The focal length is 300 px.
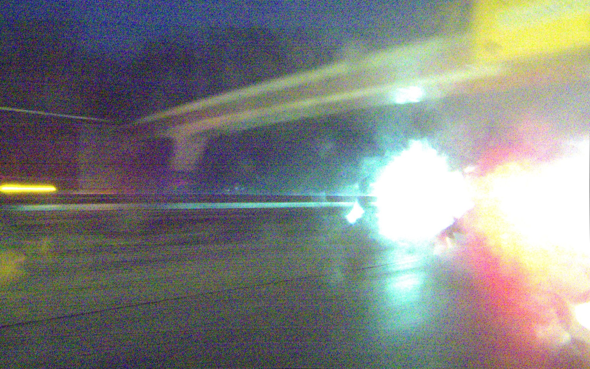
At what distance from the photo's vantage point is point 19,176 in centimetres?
1269

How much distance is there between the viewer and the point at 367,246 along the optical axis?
8.01m

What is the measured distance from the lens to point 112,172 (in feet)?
47.2

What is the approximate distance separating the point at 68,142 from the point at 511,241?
1757cm

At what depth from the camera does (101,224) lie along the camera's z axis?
27.5 ft

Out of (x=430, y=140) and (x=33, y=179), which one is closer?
(x=33, y=179)

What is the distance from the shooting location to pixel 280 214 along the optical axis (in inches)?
440

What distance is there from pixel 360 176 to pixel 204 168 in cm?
2066

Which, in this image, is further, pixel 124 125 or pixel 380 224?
pixel 124 125

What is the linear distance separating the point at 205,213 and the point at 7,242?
15.0 ft

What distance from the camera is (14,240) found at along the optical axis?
699 cm

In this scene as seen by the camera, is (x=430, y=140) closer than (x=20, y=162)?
No

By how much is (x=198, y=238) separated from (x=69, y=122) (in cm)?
967

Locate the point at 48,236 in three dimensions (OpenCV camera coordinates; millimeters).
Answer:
(-6008, 1156, 7308)

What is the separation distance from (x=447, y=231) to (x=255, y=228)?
686cm

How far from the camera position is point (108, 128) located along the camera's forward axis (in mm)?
14260

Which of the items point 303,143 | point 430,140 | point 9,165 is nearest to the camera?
point 9,165

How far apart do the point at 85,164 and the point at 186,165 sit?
48.9 ft

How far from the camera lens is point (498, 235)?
1004 centimetres

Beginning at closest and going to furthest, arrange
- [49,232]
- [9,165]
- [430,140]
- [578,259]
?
[578,259]
[49,232]
[9,165]
[430,140]

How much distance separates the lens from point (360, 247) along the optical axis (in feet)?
26.4

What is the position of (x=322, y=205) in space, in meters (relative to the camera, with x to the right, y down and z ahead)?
(0.97, 0.69, 11.85)

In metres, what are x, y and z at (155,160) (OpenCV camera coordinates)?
(-16.12, -2.82, 34.32)
